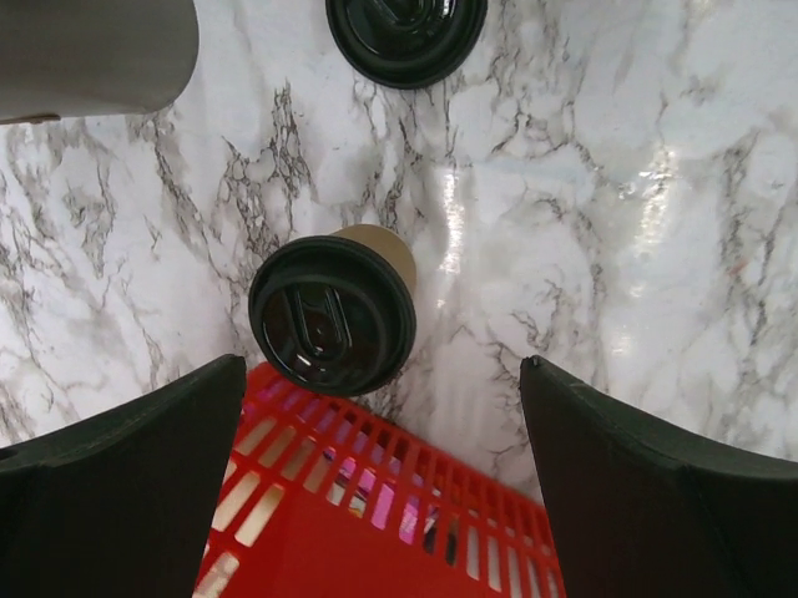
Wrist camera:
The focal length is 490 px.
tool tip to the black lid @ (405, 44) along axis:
20 centimetres
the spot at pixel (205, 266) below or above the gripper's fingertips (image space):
above
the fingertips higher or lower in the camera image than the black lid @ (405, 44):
lower
